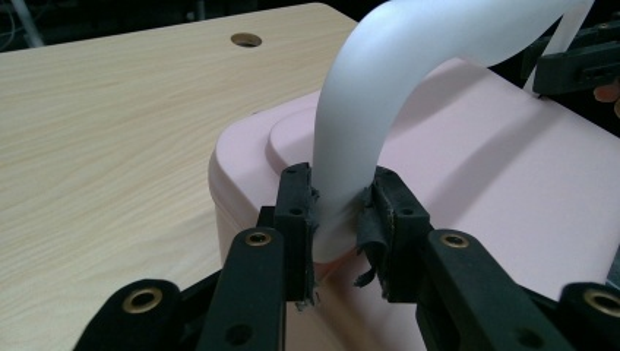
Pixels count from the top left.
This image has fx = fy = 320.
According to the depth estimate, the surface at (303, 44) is fifty-three centimetres from the camera.
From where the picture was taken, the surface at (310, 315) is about ten centimetres away.
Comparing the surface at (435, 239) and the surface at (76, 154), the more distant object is the surface at (76, 154).
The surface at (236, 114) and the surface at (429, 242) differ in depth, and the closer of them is the surface at (429, 242).
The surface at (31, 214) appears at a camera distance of twenty-five centimetres.
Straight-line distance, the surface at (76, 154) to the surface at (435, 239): thirty-four centimetres.
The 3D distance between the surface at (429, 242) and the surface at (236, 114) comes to thirty-four centimetres.
